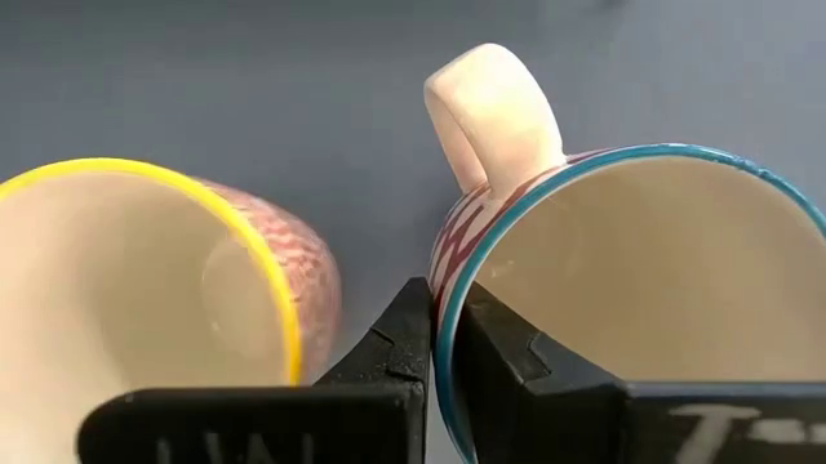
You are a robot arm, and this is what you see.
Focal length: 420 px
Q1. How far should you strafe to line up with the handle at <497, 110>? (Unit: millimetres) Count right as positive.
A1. 7

